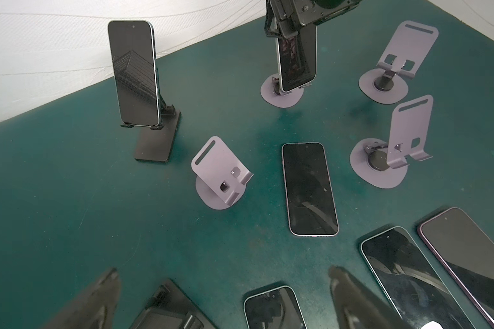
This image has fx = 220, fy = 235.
### How far in front of the end effector tip, along its axis, is the dark phone @ <312, 216>, in centimetres? Digits only.
19.6

### How much left-right adjustment before the fingers are lined up with the dark phone @ <312, 216>, in centimetres?
right 13.9

